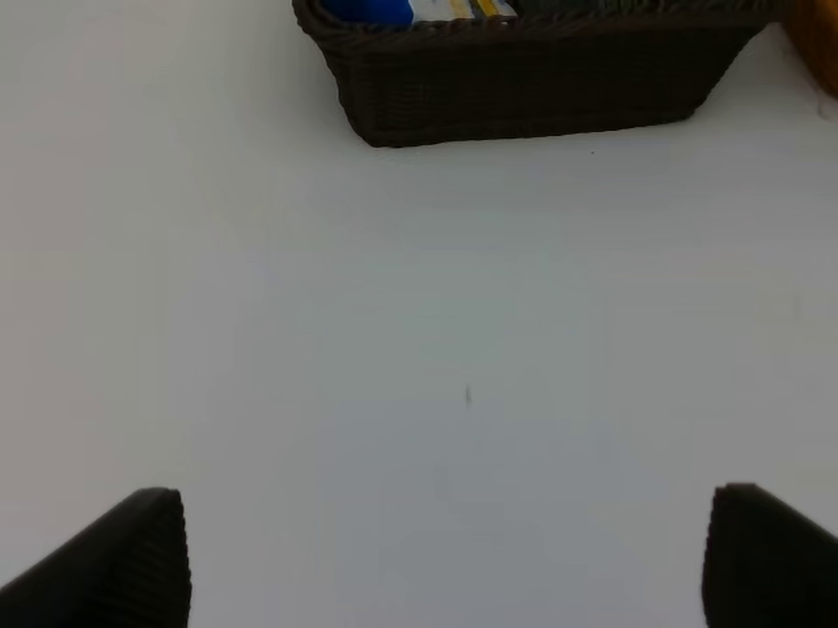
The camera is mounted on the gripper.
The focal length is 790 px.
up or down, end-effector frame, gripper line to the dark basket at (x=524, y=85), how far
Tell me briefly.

A correction of 0.7 inches up.

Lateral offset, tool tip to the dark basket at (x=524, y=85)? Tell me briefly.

Just about 2.3 inches to the right.

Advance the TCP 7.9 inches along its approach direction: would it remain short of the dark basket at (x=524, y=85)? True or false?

true

